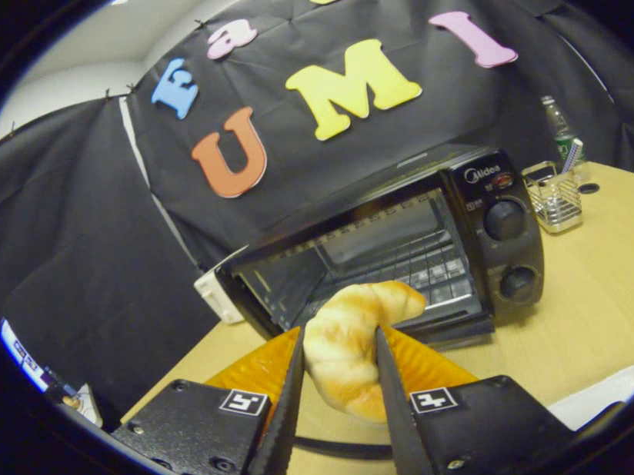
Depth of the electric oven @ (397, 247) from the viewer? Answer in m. 0.42 m
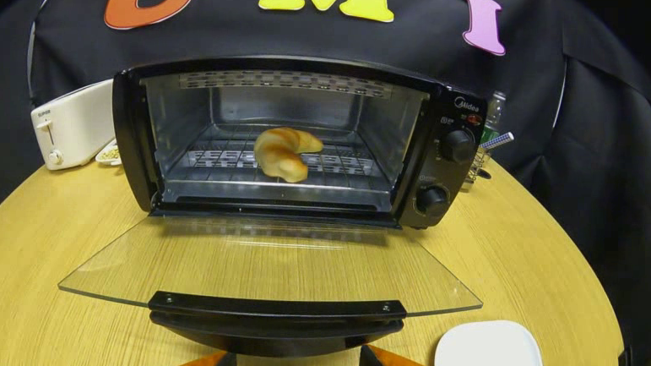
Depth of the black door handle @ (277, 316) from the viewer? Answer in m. 0.10 m
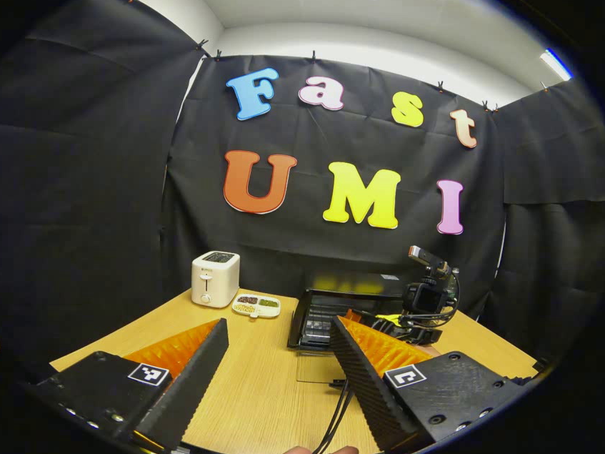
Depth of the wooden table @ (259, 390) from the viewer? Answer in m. 0.30 m
